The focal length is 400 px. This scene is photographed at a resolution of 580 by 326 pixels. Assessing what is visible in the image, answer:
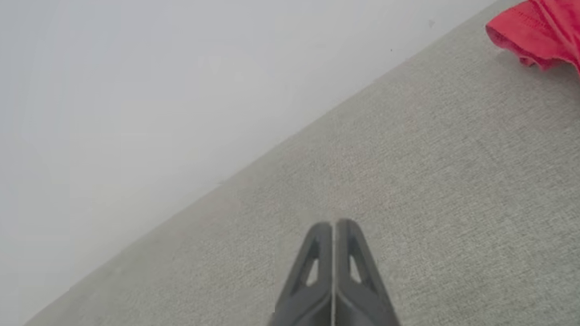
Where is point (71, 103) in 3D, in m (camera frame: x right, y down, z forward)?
(-0.283, -0.077, 0.536)

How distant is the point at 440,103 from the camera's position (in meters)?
0.299

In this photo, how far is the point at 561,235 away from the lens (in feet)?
0.557

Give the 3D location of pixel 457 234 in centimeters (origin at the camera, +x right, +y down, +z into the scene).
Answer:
(9.0, 3.9, 20.6)

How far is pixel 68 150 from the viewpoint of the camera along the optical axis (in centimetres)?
56.3

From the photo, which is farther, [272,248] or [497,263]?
[272,248]

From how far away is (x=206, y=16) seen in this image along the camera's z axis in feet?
1.702

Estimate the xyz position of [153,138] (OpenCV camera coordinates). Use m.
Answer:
(-0.189, -0.033, 0.569)

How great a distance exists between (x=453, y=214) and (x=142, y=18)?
0.452 meters

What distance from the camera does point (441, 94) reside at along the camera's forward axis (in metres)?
0.306

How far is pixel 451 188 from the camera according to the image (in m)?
0.229

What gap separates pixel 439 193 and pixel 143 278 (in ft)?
1.068

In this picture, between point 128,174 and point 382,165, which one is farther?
point 128,174

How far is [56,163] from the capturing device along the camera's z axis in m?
0.569

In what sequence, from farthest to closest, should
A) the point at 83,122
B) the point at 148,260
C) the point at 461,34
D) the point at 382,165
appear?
the point at 83,122, the point at 148,260, the point at 461,34, the point at 382,165

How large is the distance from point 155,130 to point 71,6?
0.582ft

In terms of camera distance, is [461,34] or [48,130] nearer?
[461,34]

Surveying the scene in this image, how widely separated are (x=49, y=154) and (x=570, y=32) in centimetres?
60.4

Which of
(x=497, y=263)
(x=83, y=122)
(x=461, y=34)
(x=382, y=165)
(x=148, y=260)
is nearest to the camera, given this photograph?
(x=497, y=263)

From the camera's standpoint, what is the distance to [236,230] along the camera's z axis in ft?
1.186

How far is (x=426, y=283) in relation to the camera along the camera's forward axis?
199 millimetres

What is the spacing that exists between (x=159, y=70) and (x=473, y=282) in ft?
1.554

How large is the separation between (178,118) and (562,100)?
46.6 centimetres
